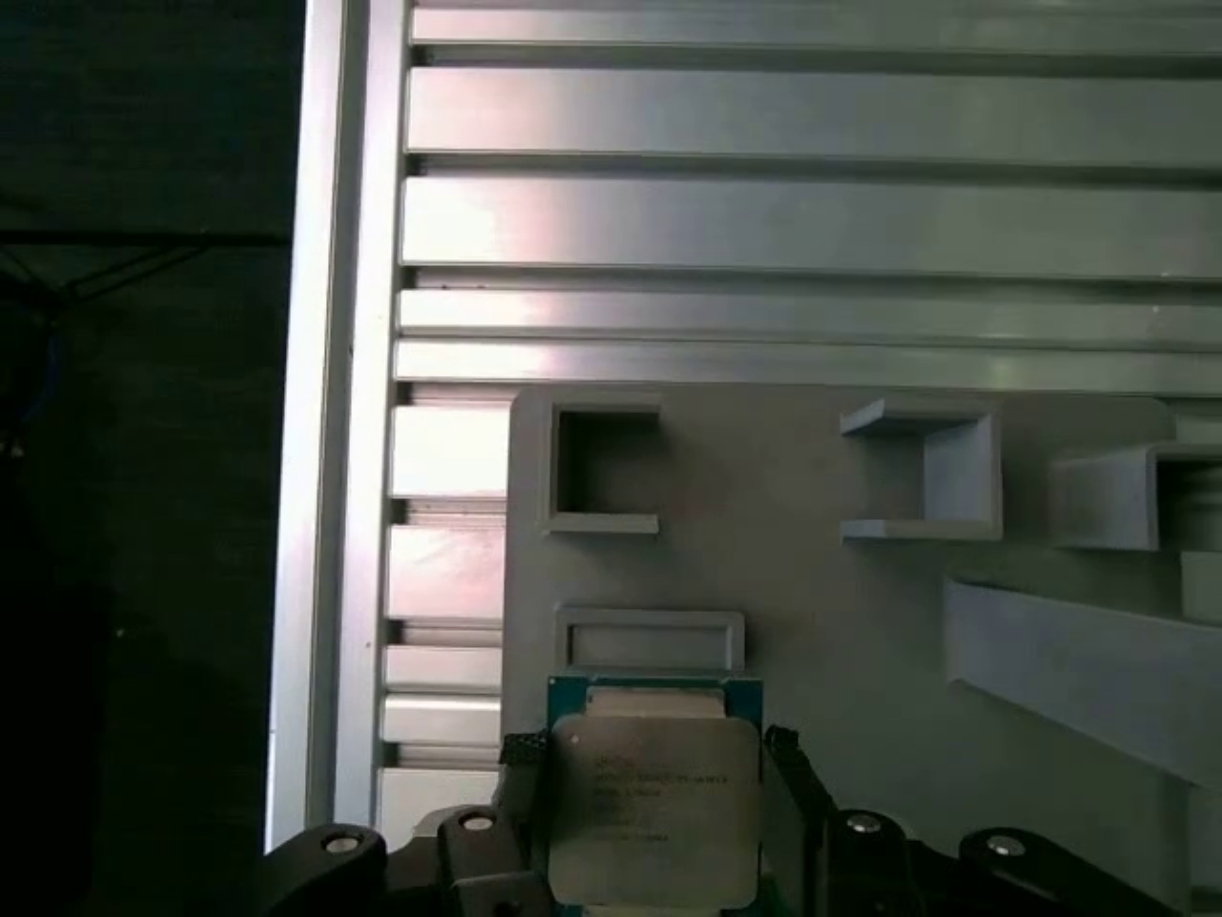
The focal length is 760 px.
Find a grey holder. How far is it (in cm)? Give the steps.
Location: (1152, 495)
Edges: (1136, 446), (1136, 549)
Apparent span = 549 - 446 = 103 px
Real span: about 2.9 cm
Depth = focal length * real span / apparent span = 760 * 2.9 / 103 = 21.4 cm
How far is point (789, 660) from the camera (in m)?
0.24
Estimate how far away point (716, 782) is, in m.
0.15
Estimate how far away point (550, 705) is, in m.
0.17
